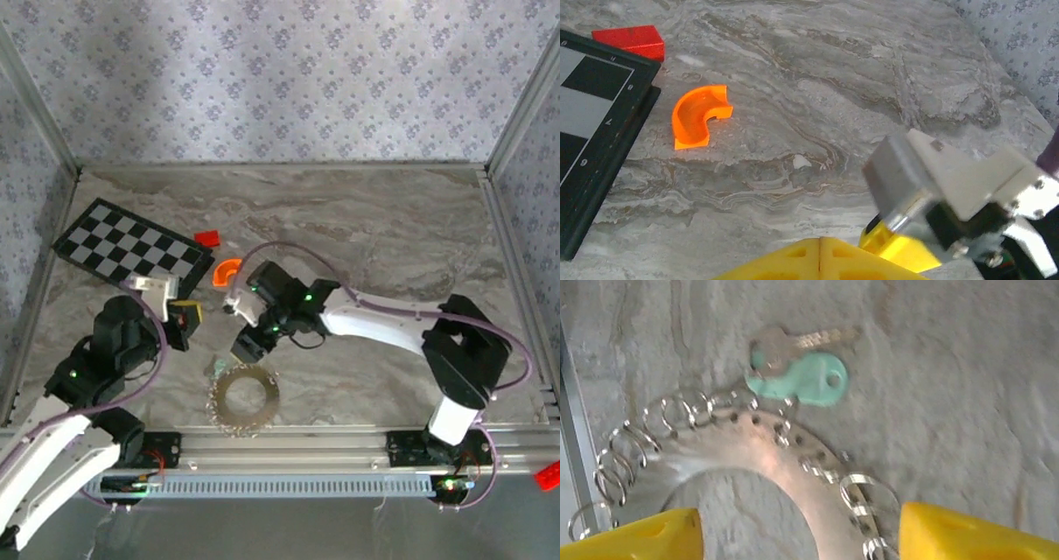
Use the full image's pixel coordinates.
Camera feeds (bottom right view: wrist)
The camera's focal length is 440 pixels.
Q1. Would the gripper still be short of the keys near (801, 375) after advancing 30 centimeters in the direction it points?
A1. No.

